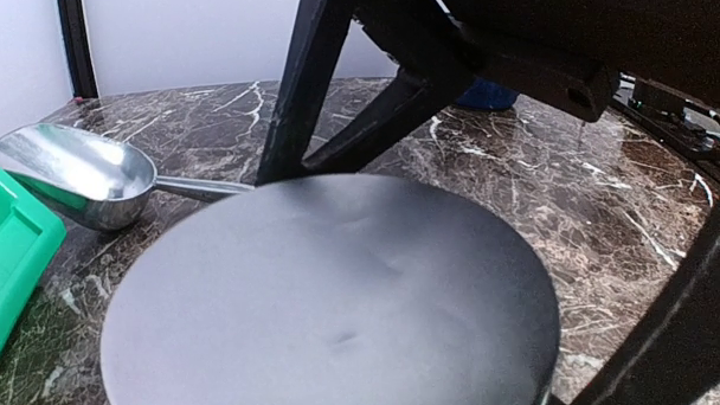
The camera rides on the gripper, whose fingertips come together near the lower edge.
Q1. Give the lateral move that would center the gripper on the metal scoop. In cm, please. No need to be exact.
A1. Something like 14cm left.

Q2. What's the camera depth reading for the round silver lid (cm)? No need to be exact.
A2. It's roughly 6cm from the lens.

Q3. How far should the end effector advance along its axis to be level with the metal scoop (cm)? No need to be exact.
A3. The metal scoop: 13cm.

Q4. Homework: given the wrist camera view, must the robot's hand move up or down to point directly at the round silver lid?
A4. That's a move up.

